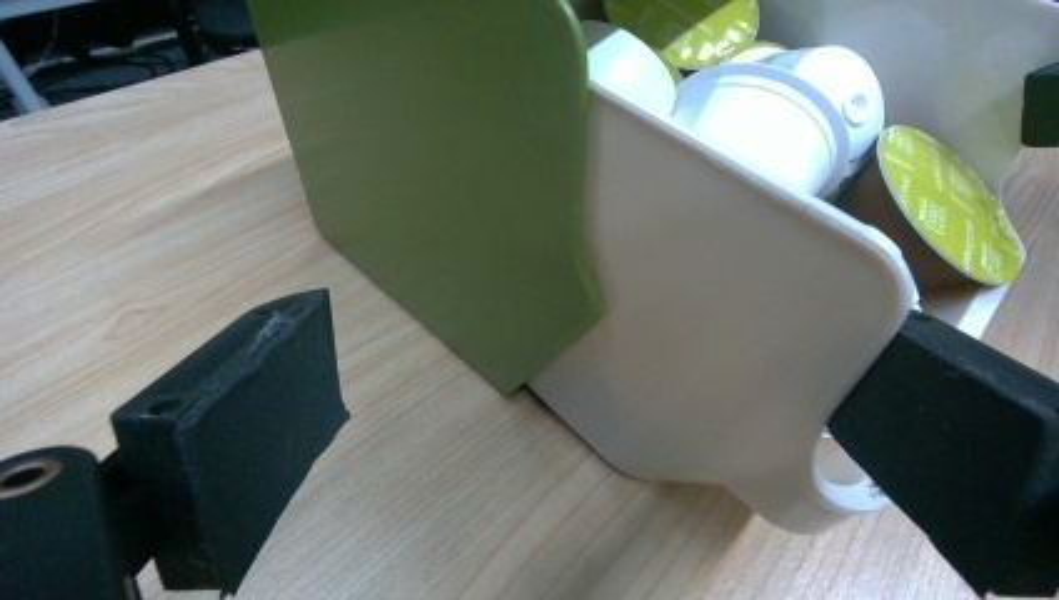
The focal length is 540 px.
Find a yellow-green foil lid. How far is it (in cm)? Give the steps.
Pixel: (950, 206)
Opposite edges: (885, 131), (1011, 279)
Span in the image = sqrt((1011 - 885)^2 + (279 - 131)^2) = 194 px
Real span: about 5.3 cm
Depth = focal length * real span / span in the image = 540 * 5.3 / 194 = 14.8 cm
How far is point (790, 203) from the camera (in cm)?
7.0
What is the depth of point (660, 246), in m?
0.090
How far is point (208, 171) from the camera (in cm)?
26.5
